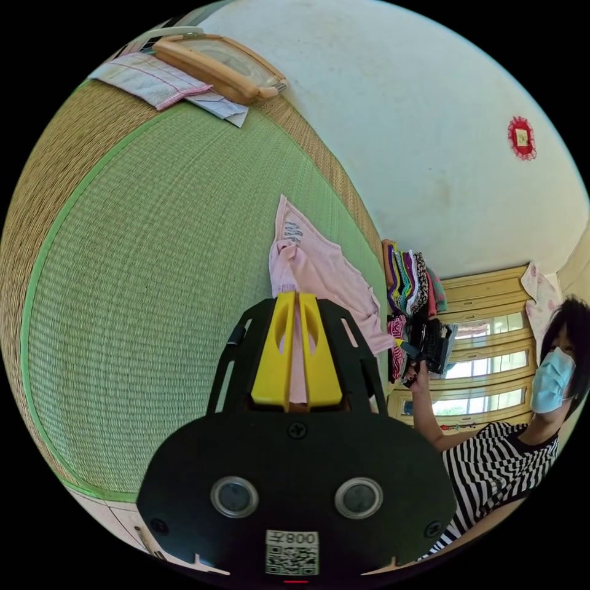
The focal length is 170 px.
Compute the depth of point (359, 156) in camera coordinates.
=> 25.9 in
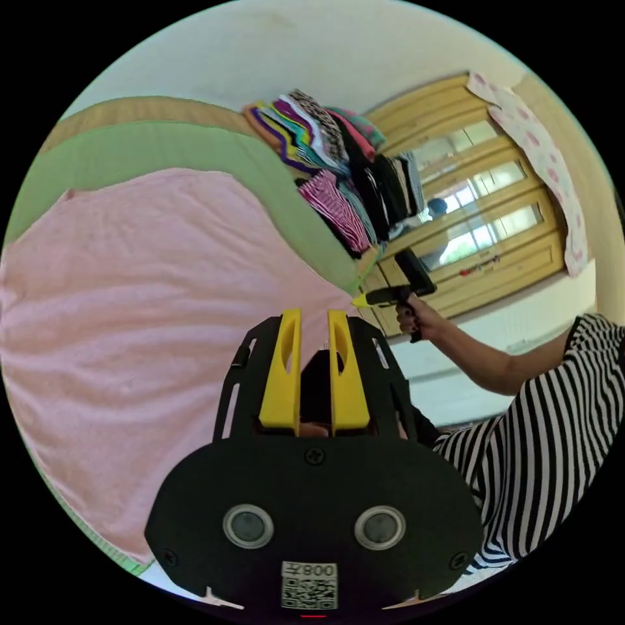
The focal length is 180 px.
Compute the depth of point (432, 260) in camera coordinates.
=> 54.9 in
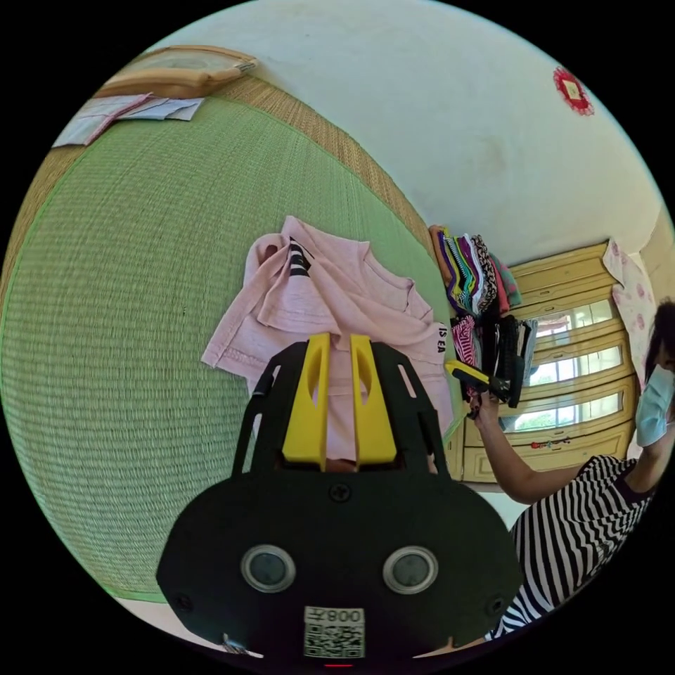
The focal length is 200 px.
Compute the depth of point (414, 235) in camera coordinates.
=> 29.8 in
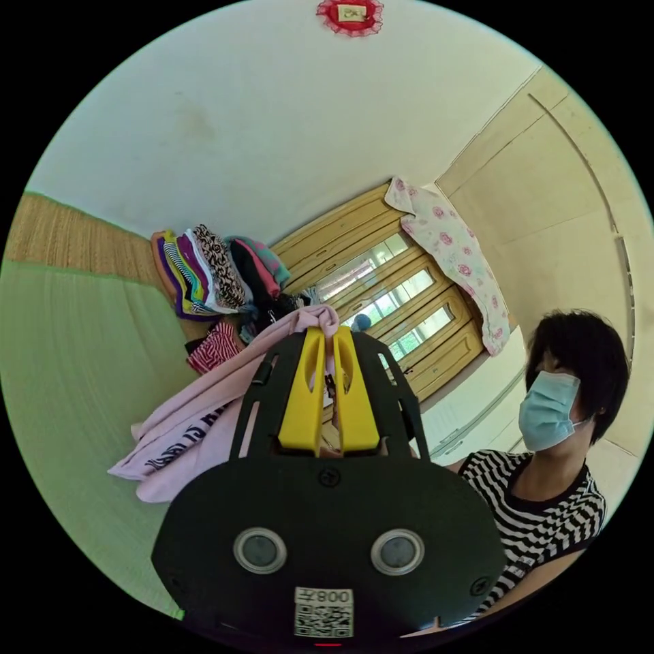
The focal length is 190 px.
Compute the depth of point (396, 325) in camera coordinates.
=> 65.6 in
